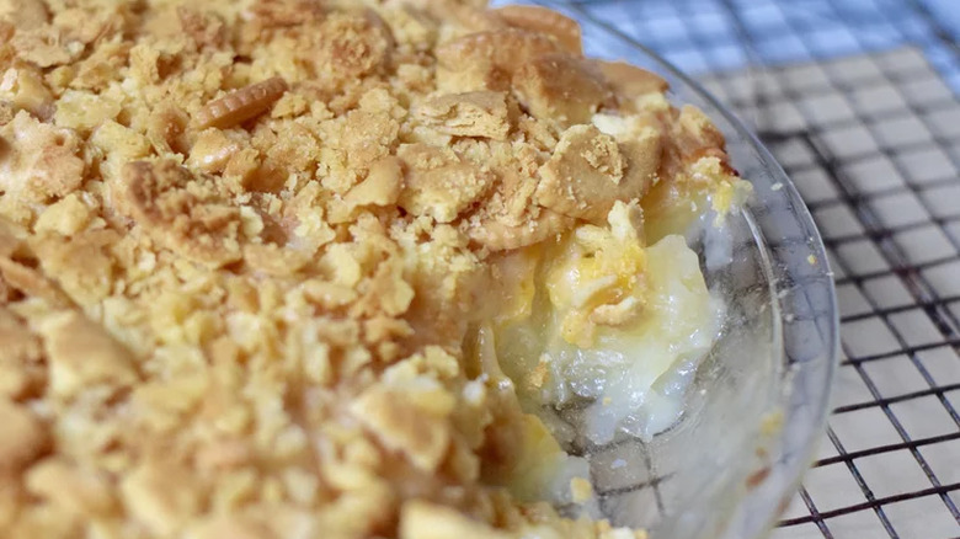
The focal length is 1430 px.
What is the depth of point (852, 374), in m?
0.39
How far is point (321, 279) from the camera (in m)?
0.29
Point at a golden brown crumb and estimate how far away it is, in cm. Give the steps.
Pixel: (241, 103)
Endpoints: (197, 123), (286, 84)
Apparent span = √((286 − 197)² + (123 − 84)²) = 97 px
Actual span ≈ 2.2 cm
Distance from the camera = focal length × actual span ÷ apparent span = 1430 × 2.2 ÷ 97 = 32.4 cm
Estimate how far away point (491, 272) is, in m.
0.32
